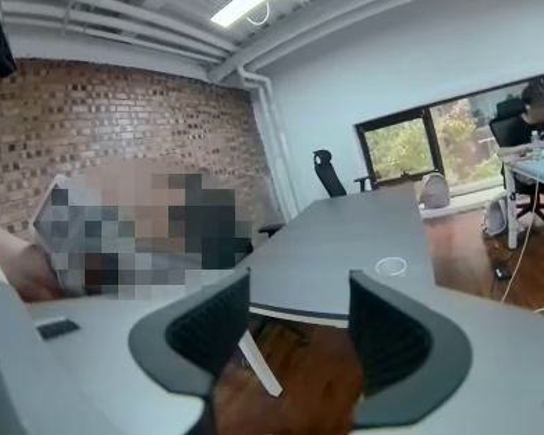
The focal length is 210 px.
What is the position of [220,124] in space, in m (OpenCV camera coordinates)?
(-0.627, -1.057, 2.272)

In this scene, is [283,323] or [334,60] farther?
[334,60]

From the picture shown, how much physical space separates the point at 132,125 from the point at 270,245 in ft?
4.869

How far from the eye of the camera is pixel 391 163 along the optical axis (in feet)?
7.512

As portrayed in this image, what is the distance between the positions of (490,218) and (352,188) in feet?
5.152

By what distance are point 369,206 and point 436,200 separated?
1547mm

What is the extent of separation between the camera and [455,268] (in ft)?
4.123

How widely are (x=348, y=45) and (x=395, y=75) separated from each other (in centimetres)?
69.0

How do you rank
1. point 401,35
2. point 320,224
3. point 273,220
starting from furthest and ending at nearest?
1. point 273,220
2. point 401,35
3. point 320,224

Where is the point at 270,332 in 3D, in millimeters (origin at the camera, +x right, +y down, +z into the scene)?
(-25, 862, 1552)

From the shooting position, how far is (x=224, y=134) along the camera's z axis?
2327mm

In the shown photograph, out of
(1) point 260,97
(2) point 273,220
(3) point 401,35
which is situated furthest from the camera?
(2) point 273,220

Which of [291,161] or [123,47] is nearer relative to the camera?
[123,47]

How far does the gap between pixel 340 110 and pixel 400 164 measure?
40.29 inches

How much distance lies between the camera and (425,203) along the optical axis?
6.861ft

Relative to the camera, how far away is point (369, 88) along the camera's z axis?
6.323 ft

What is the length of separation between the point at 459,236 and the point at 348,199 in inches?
47.57

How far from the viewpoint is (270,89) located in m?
2.354

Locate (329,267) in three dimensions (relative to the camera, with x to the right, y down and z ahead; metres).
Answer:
(0.197, 0.182, 0.739)

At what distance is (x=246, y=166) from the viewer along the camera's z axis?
2.615 metres

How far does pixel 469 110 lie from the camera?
1564mm

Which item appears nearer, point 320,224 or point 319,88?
point 320,224

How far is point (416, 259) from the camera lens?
569 mm
